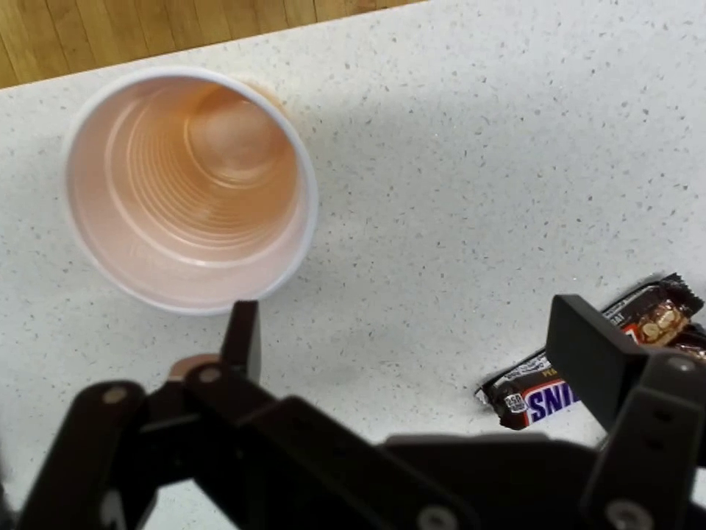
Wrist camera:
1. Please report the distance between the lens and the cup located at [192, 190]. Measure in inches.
about 11.2 inches
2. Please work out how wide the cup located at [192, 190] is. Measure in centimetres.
about 9.1 centimetres
